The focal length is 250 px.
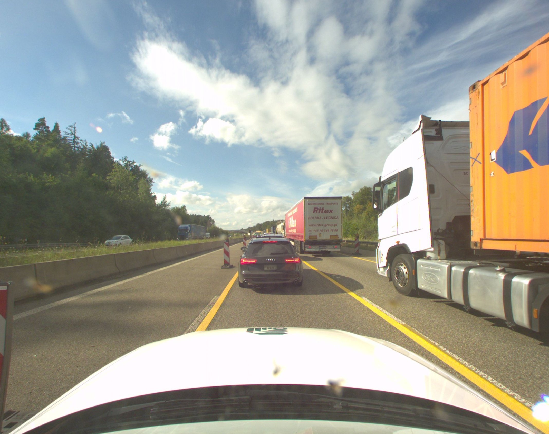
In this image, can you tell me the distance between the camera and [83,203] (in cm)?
3783

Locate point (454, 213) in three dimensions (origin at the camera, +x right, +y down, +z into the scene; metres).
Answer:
(3.80, -0.05, 5.49)

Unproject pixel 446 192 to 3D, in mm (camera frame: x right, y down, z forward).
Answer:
(3645, -500, 5519)

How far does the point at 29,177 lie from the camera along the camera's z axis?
33515mm

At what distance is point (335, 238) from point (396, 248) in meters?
9.89

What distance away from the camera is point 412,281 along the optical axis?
579 centimetres

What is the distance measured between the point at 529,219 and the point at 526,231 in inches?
6.3

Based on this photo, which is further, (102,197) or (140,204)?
(140,204)

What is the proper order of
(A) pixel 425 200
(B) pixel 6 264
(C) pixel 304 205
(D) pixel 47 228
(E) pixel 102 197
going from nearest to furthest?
(A) pixel 425 200
(B) pixel 6 264
(C) pixel 304 205
(D) pixel 47 228
(E) pixel 102 197

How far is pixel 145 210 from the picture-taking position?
53908 mm

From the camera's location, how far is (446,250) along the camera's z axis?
201 inches

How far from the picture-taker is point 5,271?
5566 millimetres

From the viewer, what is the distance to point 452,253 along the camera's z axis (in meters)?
5.52

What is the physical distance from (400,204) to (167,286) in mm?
6718

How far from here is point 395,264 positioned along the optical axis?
6478 millimetres

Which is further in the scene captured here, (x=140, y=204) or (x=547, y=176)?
(x=140, y=204)

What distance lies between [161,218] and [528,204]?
77.5 m

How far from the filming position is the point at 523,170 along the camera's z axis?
3.42 meters

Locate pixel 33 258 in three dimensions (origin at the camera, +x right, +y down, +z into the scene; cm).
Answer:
(-704, 122, 687)

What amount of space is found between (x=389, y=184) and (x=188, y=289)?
6.33 meters

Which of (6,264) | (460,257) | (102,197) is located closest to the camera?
(460,257)

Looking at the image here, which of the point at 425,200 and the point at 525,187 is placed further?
the point at 425,200

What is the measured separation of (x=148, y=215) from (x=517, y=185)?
201ft
